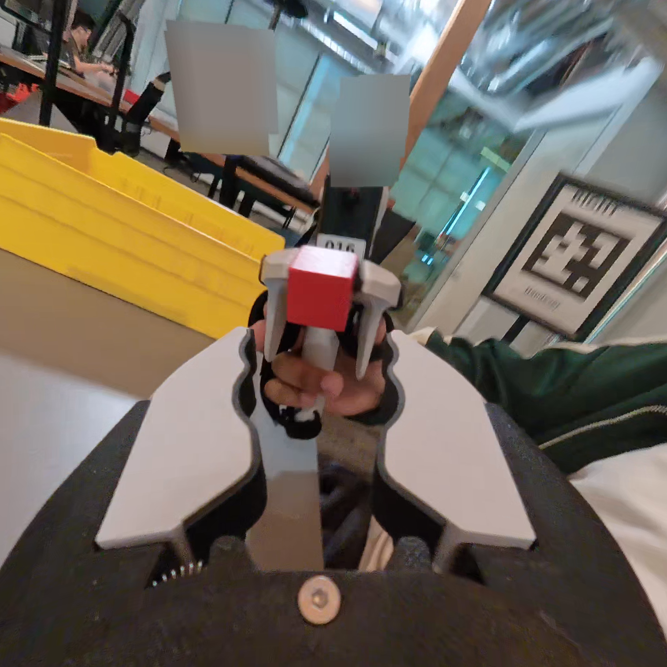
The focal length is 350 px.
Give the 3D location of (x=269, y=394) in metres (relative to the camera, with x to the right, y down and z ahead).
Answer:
(-0.046, 0.045, 0.248)

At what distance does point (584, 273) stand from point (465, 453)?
917 mm

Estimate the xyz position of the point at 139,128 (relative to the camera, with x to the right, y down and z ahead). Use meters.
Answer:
(-1.835, -1.892, 3.442)

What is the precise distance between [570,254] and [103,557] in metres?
0.98

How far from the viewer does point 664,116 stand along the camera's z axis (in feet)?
8.31

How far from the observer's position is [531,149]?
359.2cm

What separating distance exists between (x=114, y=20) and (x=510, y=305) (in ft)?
5.01

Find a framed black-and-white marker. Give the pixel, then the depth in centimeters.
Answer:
[571,265], 82.4 centimeters

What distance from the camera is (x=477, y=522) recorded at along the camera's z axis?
62mm

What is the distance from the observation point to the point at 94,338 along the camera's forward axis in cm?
28.9

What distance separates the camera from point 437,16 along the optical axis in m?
3.30

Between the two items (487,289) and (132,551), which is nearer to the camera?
(132,551)

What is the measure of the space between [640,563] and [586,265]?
30.14 inches

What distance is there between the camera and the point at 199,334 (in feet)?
1.25

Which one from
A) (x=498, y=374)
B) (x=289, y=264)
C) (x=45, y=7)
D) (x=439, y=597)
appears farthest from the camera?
(x=45, y=7)

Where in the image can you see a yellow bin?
[99, 219]

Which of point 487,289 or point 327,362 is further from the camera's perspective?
point 487,289

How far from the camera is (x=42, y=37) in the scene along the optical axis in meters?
2.57

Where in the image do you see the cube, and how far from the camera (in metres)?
(321, 294), 0.143 metres

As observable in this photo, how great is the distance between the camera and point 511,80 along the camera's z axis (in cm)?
335.7

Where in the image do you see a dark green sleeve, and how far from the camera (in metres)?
(589, 386), 0.362 metres
